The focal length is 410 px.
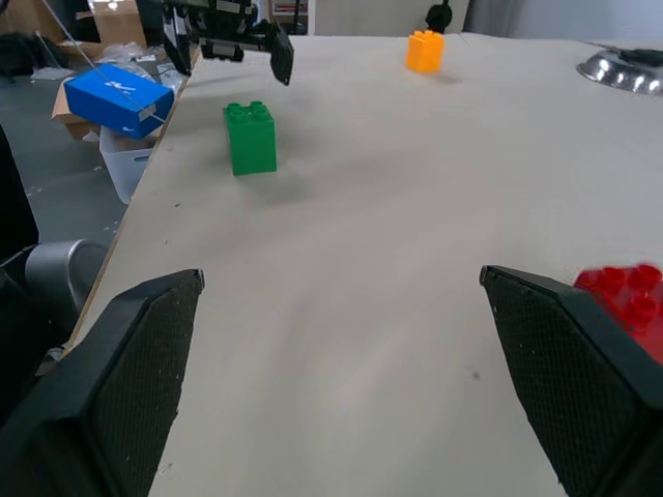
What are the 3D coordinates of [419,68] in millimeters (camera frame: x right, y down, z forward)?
(118, -224, 515)

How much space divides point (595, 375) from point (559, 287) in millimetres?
20

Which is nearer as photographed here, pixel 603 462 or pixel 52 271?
pixel 603 462

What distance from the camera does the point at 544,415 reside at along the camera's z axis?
7.6cm

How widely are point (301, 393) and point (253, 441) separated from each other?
0.027 meters

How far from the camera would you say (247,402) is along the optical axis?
0.550ft

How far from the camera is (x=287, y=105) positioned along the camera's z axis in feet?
1.377

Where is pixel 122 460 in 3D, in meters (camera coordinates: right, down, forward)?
(-0.030, 0.032, 0.061)

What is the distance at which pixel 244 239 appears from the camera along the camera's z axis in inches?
10.08

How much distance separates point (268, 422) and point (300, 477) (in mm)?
25

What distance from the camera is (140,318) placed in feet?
0.231

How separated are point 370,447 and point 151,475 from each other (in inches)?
4.01

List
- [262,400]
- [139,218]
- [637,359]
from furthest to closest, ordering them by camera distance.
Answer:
[139,218]
[262,400]
[637,359]

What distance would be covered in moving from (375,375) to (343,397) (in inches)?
0.71

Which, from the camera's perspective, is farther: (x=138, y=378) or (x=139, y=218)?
(x=139, y=218)

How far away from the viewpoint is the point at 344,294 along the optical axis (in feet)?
0.716

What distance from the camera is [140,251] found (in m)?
0.245

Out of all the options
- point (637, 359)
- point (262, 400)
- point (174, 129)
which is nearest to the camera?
point (637, 359)

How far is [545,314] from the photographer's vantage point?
7.6 cm

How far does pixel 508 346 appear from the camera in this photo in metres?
0.093

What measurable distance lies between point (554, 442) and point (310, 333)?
133 mm

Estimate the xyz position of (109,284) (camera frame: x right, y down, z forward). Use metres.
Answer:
(-0.119, 0.021, 0.222)

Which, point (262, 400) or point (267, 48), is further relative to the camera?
point (267, 48)
